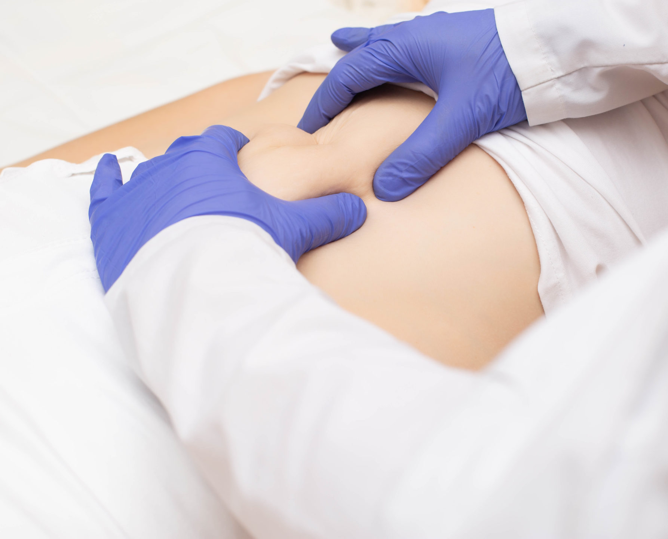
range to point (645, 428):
220 mm
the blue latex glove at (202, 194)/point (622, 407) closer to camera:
Point (622, 407)
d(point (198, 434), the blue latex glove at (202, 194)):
142 mm
